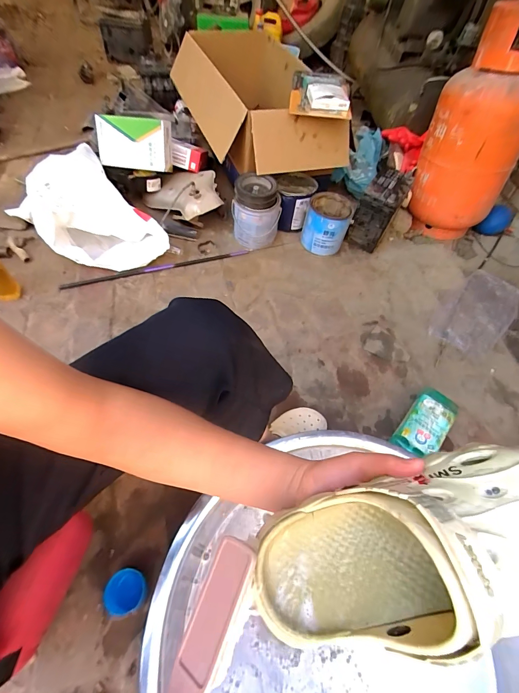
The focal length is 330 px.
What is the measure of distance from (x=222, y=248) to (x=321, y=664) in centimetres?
110.8

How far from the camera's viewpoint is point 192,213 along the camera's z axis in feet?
3.868

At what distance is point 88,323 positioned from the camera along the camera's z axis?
94.8 centimetres

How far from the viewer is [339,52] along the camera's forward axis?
2091 millimetres

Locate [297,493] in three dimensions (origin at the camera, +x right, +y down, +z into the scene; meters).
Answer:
(0.035, 0.135, 0.305)

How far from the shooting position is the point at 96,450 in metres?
0.314

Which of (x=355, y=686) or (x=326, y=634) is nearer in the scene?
(x=326, y=634)

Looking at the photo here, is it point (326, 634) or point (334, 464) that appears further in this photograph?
point (334, 464)

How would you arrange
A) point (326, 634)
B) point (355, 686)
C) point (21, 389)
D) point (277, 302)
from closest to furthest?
point (326, 634) → point (21, 389) → point (355, 686) → point (277, 302)

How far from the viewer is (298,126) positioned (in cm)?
110.8

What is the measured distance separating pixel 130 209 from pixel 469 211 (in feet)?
3.882

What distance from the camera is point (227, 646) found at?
23.5 centimetres

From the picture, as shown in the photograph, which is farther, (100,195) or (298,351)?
(100,195)

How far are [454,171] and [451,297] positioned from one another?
419 mm

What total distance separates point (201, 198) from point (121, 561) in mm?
1085

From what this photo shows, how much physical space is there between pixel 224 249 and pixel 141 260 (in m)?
0.286

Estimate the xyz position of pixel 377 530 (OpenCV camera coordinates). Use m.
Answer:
(0.091, 0.141, 0.255)

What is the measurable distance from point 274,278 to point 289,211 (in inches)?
11.46

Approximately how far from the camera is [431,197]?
4.061ft

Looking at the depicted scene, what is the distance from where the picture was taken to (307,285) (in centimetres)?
112.8

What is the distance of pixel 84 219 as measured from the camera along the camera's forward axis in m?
1.057

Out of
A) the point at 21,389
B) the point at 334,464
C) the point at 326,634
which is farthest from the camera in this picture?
the point at 334,464

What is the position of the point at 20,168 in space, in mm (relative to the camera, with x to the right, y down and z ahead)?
(-976, -728, 1358)
